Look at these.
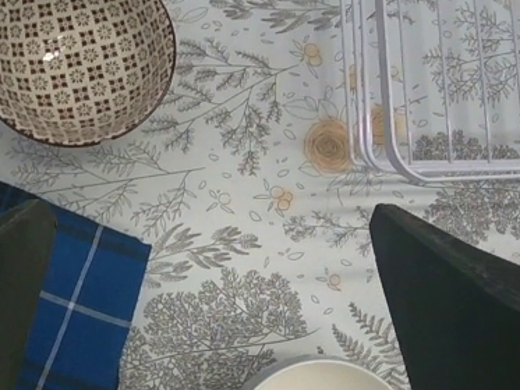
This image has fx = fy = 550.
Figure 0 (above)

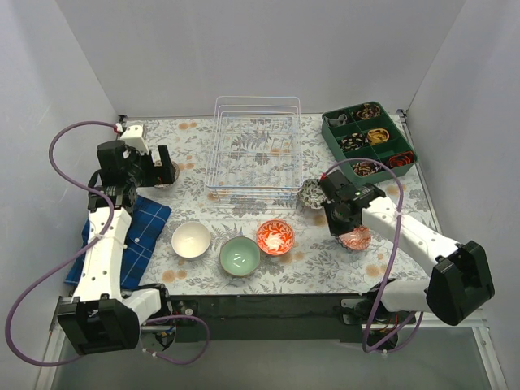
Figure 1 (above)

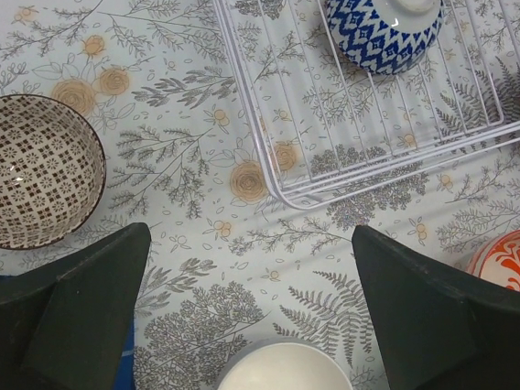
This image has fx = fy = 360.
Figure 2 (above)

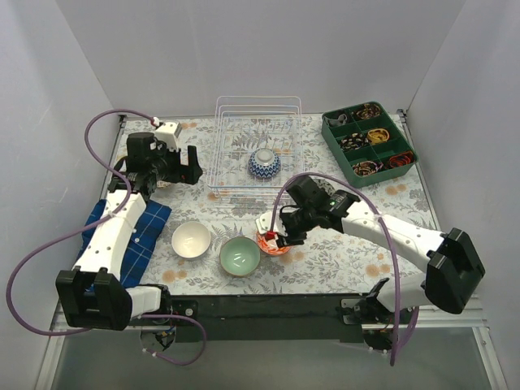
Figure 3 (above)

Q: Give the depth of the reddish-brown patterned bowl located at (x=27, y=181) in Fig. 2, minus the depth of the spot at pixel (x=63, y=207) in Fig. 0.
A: -1.9 in
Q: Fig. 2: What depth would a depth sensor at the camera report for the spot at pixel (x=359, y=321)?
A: 14.2 in
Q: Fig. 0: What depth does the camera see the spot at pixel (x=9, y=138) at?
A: 13.7 in
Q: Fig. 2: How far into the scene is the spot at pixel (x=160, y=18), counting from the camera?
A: 13.6 in
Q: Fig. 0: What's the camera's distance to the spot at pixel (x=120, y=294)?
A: 13.0 in
